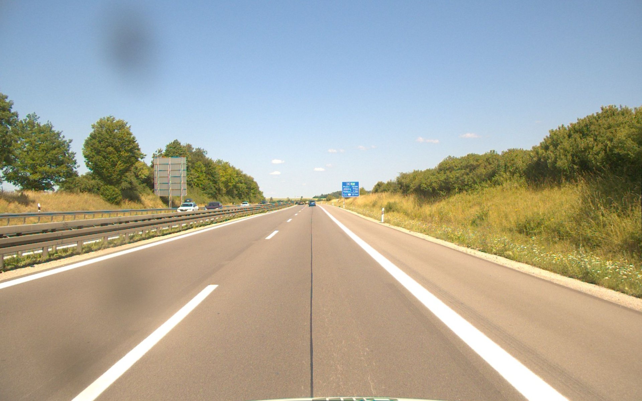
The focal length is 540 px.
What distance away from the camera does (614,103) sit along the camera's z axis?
965 inches

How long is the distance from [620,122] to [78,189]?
6451cm

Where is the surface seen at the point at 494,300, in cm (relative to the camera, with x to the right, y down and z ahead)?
(263, 155, 848)

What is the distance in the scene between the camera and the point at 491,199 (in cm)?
2855

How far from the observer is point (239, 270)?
11.8 meters

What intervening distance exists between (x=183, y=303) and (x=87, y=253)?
9054 mm

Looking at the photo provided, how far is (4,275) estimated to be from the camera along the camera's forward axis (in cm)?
1089

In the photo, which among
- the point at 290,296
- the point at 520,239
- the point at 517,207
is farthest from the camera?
the point at 517,207

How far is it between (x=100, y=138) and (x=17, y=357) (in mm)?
62415

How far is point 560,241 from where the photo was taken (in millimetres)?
17248

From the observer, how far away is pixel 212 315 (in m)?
7.23

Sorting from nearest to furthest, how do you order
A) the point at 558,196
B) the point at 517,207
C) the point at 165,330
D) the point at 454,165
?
the point at 165,330
the point at 558,196
the point at 517,207
the point at 454,165

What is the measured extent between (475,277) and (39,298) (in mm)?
7846

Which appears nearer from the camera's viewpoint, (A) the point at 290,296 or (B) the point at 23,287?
(A) the point at 290,296

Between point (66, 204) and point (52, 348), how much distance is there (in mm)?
51536

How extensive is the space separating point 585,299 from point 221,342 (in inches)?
237

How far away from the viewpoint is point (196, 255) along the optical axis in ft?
49.0

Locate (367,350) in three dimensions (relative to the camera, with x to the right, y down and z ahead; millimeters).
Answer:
(435, 1524, 5630)

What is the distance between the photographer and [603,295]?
9033mm

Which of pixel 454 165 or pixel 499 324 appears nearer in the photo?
pixel 499 324

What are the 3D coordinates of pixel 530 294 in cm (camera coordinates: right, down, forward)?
(342, 156, 902)

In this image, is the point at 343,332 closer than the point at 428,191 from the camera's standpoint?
Yes

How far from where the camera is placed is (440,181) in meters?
40.0
